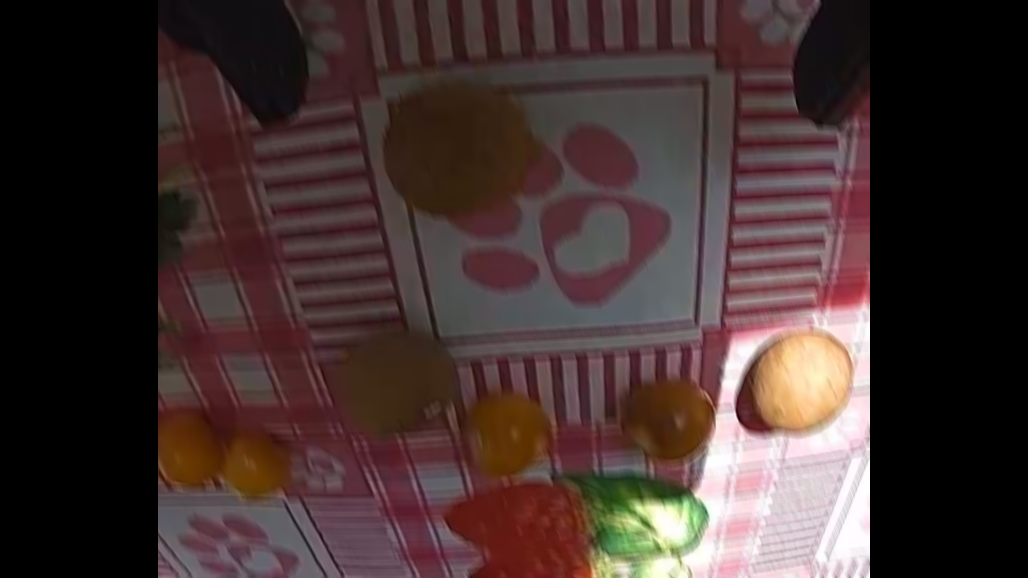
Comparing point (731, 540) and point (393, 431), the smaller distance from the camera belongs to point (393, 431).
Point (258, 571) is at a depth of twenty-two centimetres.
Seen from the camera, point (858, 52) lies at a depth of eight centimetres.
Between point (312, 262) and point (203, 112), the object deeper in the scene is point (312, 262).
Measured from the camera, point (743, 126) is thirteen centimetres away.
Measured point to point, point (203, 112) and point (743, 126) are eleven centimetres apart.
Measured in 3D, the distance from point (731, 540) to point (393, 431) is thirteen centimetres.
